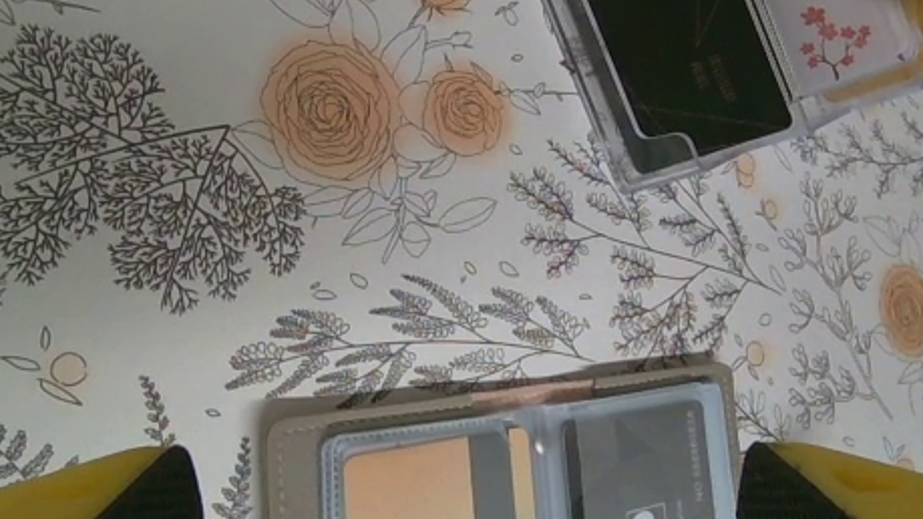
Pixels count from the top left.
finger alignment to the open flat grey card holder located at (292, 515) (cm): left by 4.1, down by 7.9
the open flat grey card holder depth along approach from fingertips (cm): 6.5
